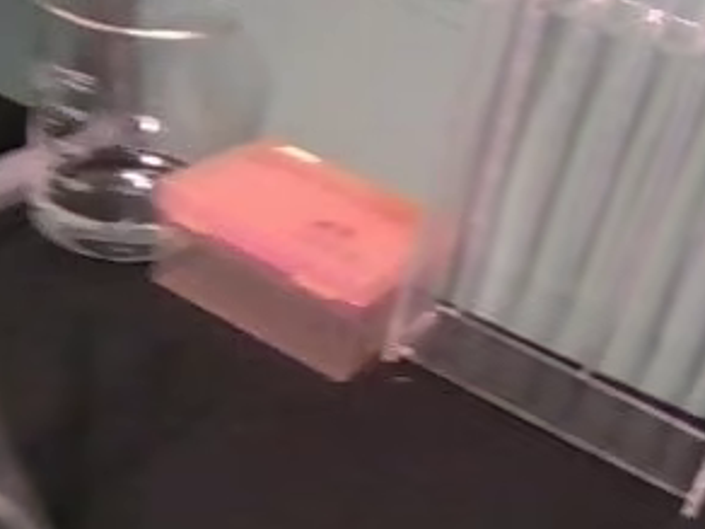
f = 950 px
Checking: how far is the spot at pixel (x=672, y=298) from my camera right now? 42.4 cm
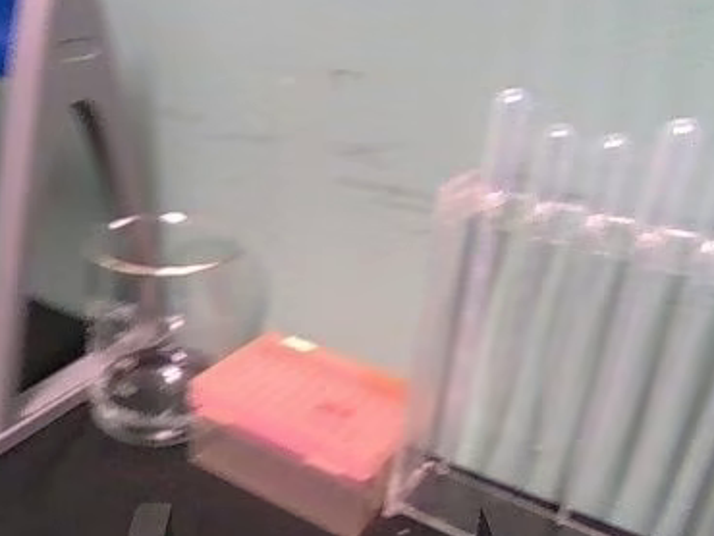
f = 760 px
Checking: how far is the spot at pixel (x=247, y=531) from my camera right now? 39.0 cm
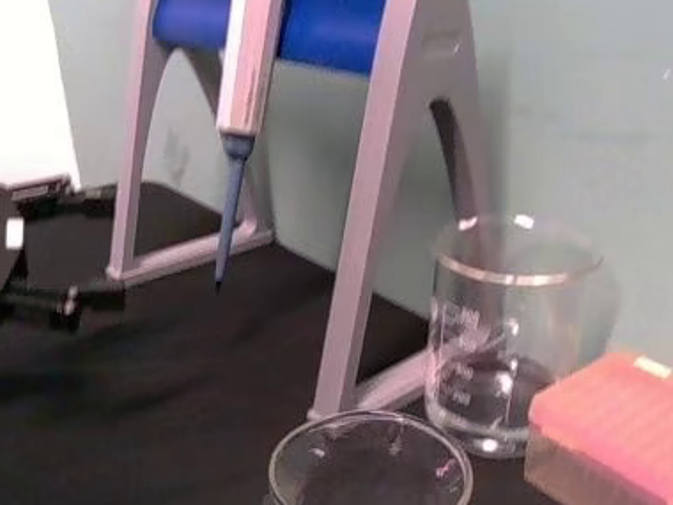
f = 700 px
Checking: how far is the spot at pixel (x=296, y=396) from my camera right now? 45.3 cm
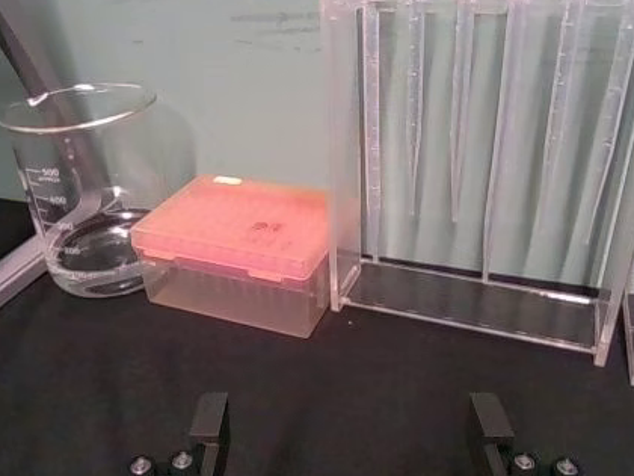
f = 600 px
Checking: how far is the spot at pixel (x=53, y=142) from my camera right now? 32.6 cm
